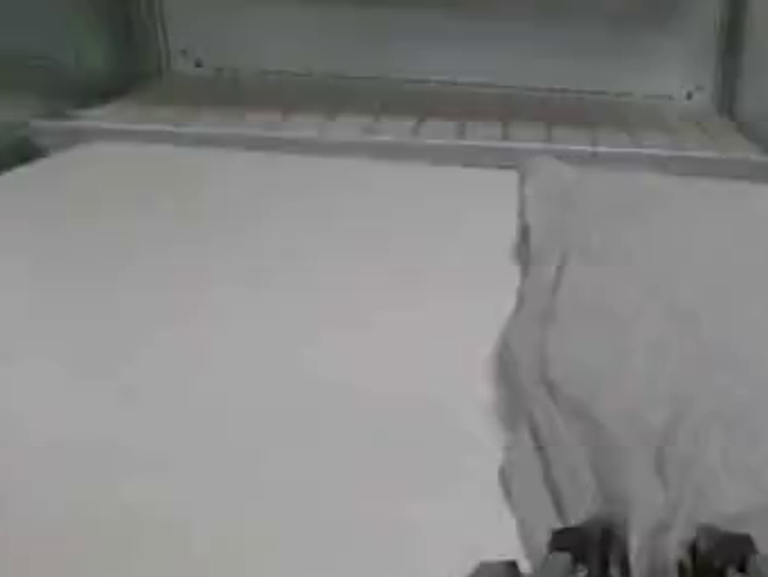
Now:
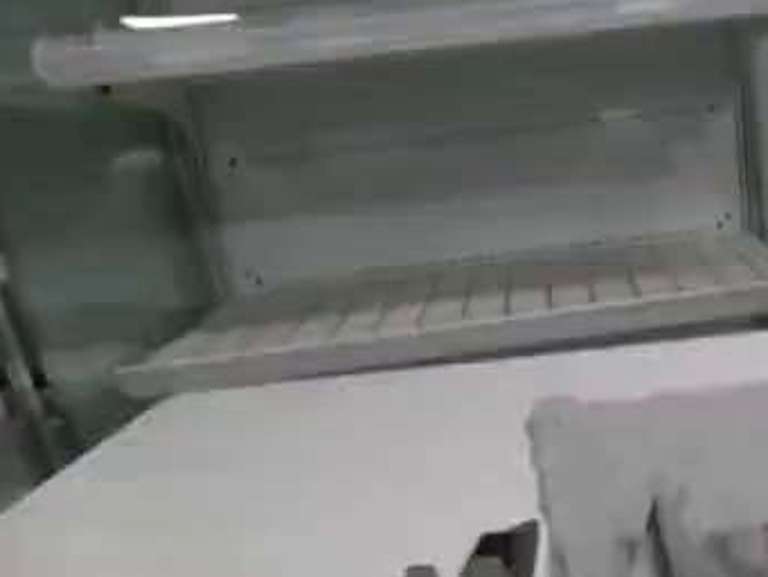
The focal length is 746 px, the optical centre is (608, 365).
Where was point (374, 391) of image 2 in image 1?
[312, 172]
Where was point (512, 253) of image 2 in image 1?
[472, 85]
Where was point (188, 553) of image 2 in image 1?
[103, 276]
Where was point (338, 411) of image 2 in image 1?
[272, 183]
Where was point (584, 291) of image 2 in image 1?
[541, 132]
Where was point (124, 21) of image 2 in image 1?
out of view
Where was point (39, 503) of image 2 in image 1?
out of view
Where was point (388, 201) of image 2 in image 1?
[348, 2]
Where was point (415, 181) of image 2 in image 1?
out of view
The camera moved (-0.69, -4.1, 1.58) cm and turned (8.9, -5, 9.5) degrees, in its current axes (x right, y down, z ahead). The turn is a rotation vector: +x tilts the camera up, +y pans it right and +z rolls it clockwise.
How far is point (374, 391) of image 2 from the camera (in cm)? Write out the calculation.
In image 1: (312, 172)
Lens distortion: small
With the camera's turn undone = (312, 172) rotated by (-8.9, 5, -9.5) degrees = (374, 338)
Disparity in y = 338 - 391 = -53 px
Pixels from centre = 338 - 365 = -27 px
Depth = (focal length * move down - pixels from centre * move ahead) / disparity = (746 * (-4.1) - (-27) * 1.58) / (-53) = (-3058.6 - (-42.66)) / (-53) = -3015.94 / (-53) = 56.9 cm
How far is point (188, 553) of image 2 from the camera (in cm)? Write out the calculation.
In image 1: (103, 276)
Lens distortion: small
With the camera's turn undone = (103, 276) rotated by (-8.9, 5, -9.5) degrees = (194, 468)
Disparity in y = 468 - 553 = -85 px
Pixels from centre = 468 - 365 = 103 px
Depth = (focal length * move down - pixels from centre * move ahead) / disparity = (746 * (-4.1) - 103 * 1.58) / (-85) = (-3058.6 - 162.74) / (-85) = -3221.34 / (-85) = 37.9 cm
